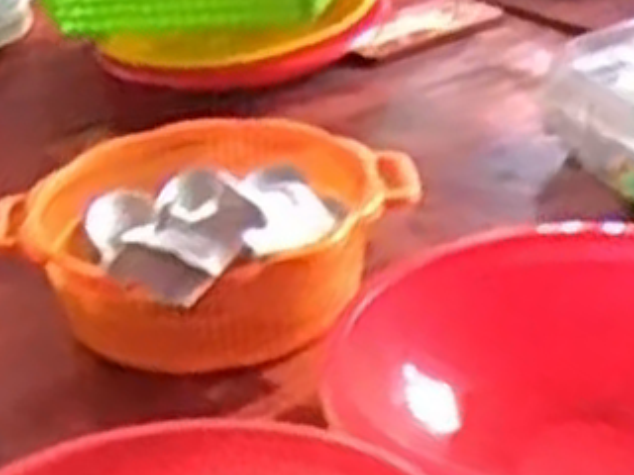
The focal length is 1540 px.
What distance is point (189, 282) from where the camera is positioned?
855 millimetres

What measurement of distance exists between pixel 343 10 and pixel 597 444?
2.026ft

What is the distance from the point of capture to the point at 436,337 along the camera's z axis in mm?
818

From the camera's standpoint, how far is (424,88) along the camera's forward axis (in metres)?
1.29

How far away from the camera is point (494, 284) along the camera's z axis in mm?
822

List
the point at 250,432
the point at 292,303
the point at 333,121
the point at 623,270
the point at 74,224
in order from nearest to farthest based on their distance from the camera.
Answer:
1. the point at 250,432
2. the point at 623,270
3. the point at 292,303
4. the point at 74,224
5. the point at 333,121

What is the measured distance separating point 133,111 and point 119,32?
111mm

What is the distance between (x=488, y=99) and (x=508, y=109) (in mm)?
20

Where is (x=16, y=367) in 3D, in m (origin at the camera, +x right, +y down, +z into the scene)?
(-0.190, 0.082, 0.978)

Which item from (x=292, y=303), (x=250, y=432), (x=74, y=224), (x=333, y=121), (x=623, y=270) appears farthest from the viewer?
(x=333, y=121)

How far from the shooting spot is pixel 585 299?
816mm

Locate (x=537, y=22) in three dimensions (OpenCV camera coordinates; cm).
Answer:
(20.2, -19.6, 139.7)

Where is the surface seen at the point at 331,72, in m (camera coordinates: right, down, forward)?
(0.013, -0.144, 1.330)

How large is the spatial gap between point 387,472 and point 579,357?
187 mm

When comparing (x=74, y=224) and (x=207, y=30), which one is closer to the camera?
(x=74, y=224)

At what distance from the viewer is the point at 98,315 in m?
0.93

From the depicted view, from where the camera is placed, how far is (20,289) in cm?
106.3

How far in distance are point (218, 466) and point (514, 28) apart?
2.526 feet

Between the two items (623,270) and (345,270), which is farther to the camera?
(345,270)

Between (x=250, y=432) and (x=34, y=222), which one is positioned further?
(x=34, y=222)

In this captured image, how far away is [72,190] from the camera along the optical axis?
1.03 meters

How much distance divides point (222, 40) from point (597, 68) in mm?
384

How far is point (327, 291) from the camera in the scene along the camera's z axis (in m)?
0.93
